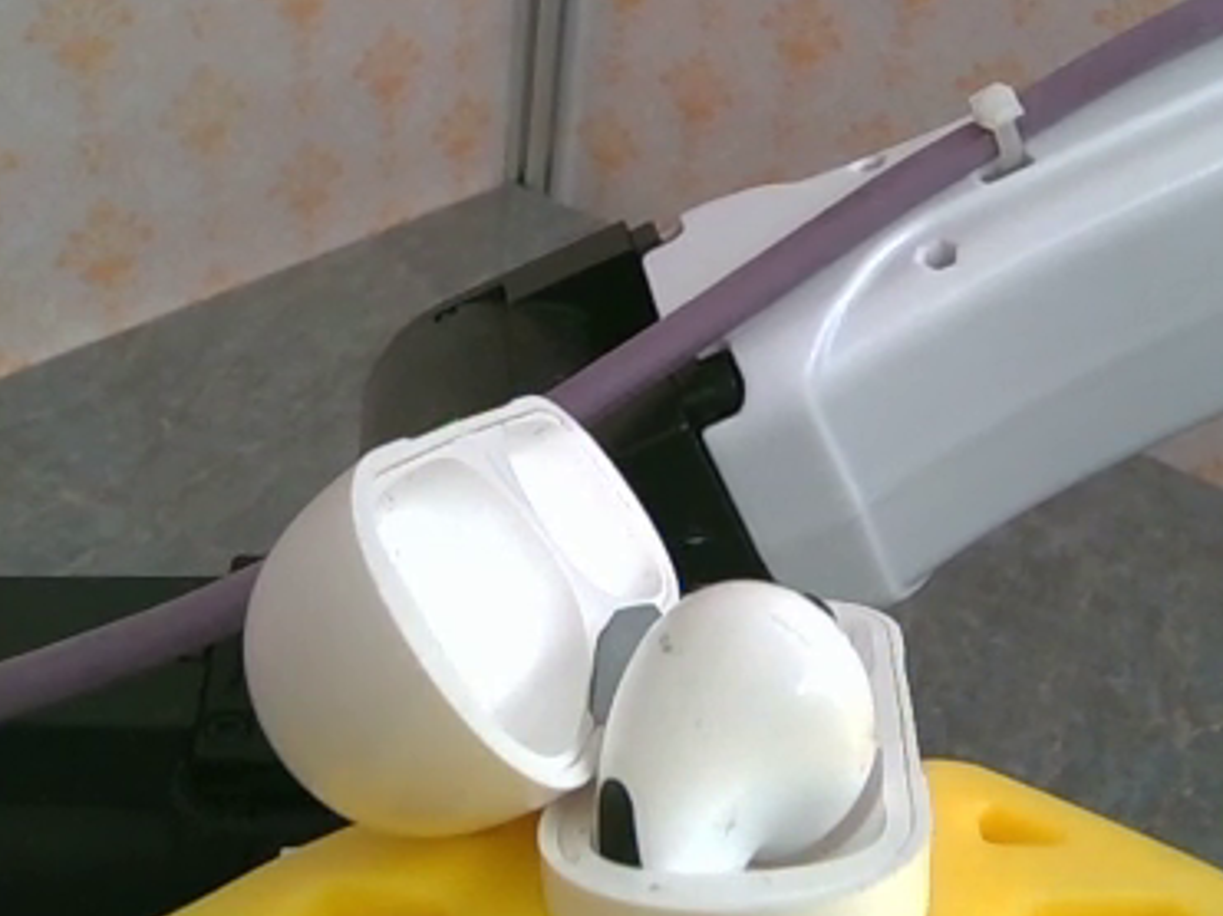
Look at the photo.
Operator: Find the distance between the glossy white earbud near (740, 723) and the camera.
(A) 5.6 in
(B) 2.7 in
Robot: (B) 2.7 in
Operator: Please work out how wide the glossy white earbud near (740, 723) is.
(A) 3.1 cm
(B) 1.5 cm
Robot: (B) 1.5 cm
